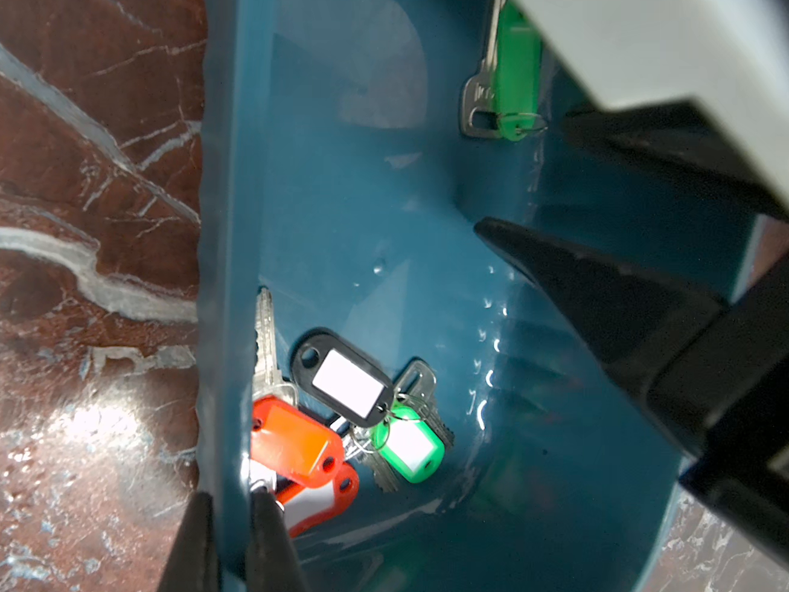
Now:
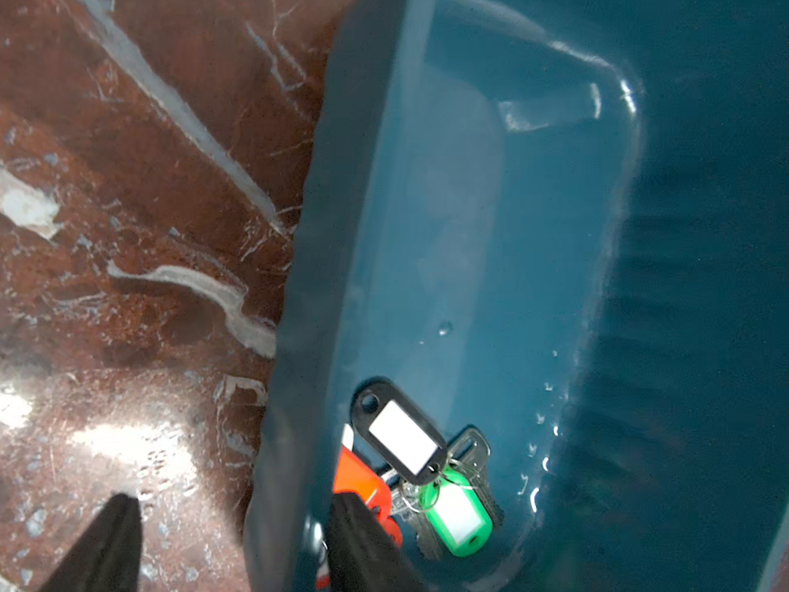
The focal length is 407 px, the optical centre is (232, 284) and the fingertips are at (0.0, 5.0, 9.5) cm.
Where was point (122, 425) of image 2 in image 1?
out of view
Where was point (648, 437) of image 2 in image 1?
[577, 341]
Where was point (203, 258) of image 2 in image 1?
[33, 213]
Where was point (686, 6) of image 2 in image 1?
out of view
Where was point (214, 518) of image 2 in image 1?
[107, 502]
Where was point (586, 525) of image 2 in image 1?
[528, 430]
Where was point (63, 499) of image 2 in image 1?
out of view
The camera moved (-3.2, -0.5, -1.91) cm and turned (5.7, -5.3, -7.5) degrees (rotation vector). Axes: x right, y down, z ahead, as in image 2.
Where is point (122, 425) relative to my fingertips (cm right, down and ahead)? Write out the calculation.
Match in image 1: out of view, so can't triangulate
Depth by eye ~ 13.8 cm
Right of the camera ~ -3.7 cm
Down from the camera ~ 4.5 cm
From the fingertips = (right, down, depth) - fingertips = (-3.7, 4.5, 13.8) - (0.0, 5.0, 9.5) = (-3.7, -0.5, 4.3) cm
Would closing now pinch that exact spot? no
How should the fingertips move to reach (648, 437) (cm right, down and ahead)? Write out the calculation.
Match in image 1: (577, 341)
Lens distortion: small
With the camera's turn undone = (577, 341) rotated by (-5.7, 5.3, 7.5) degrees = (643, 443)
Parallax in y = 443 - 437 = 6 px, too small to triangulate
Depth by eye ~ 15.2 cm
Right of the camera ~ 15.6 cm
Down from the camera ~ 5.4 cm
From the fingertips = (right, down, depth) - fingertips = (15.6, 5.4, 15.2) - (0.0, 5.0, 9.5) = (15.6, 0.4, 5.7) cm
Would closing now pinch that exact spot? no
